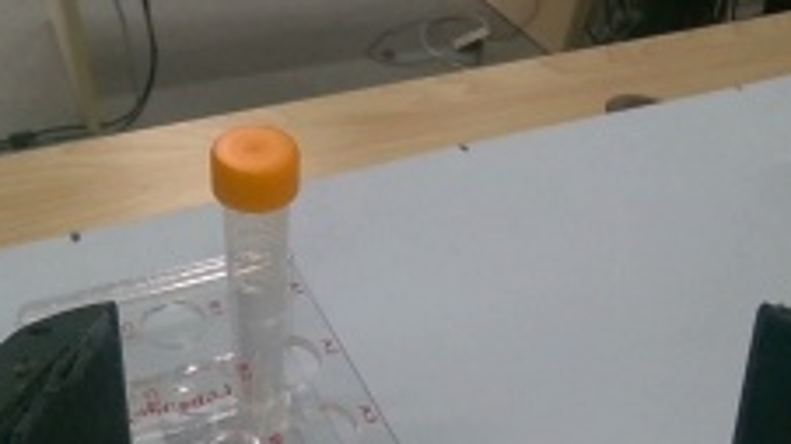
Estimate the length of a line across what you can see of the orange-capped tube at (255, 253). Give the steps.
Physical size ≈ 7.4 cm
Endpoints: (255, 127), (255, 431)
Apparent size = 431 - 127 = 304 px
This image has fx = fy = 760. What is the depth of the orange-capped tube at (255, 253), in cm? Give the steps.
Depth = focal length × physical size / apparent size = 760 × 7.4 / 304 = 18.5 cm
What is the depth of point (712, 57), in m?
0.535
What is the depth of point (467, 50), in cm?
193.6
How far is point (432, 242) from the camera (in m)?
0.346
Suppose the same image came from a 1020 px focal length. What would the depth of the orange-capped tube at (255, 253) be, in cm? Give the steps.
Depth = focal length × physical size / apparent size = 1020 × 7.4 / 304 = 24.8 cm
